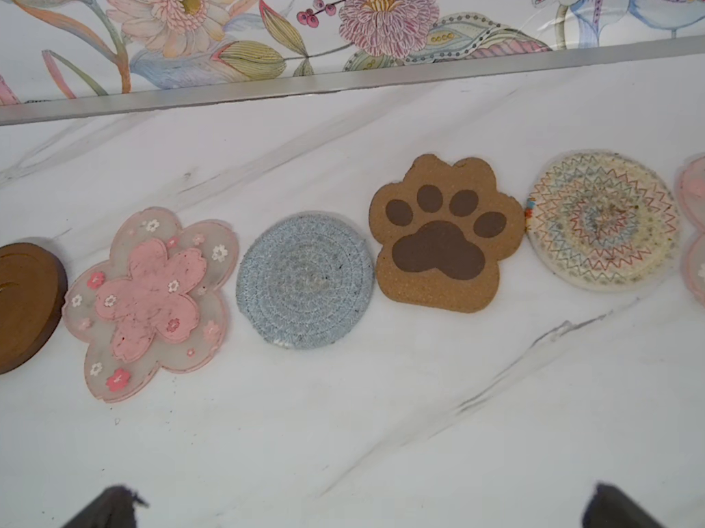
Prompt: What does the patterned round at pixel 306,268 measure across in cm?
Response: about 10.4 centimetres

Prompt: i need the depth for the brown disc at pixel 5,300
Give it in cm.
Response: about 39.3 centimetres

